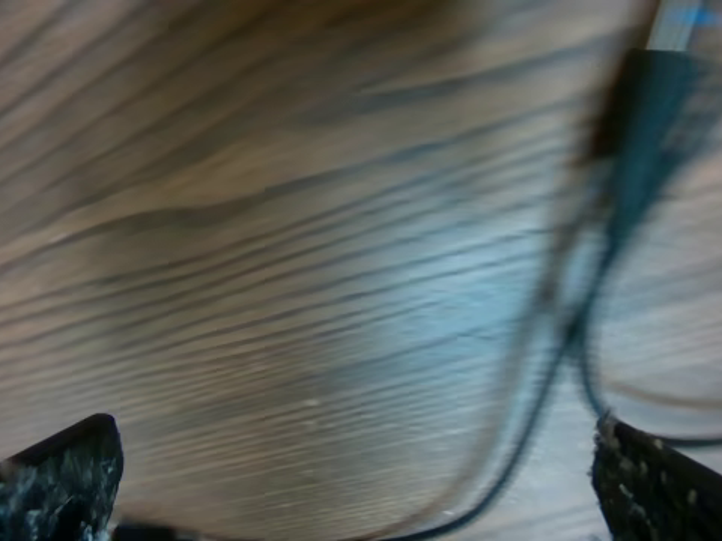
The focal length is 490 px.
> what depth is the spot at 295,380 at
6.1 inches.
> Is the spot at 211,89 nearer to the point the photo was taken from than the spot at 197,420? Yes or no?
Yes.
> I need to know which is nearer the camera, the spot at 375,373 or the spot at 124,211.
The spot at 124,211 is the nearer one.
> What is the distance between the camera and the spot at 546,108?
I'd estimate 4.2 inches.
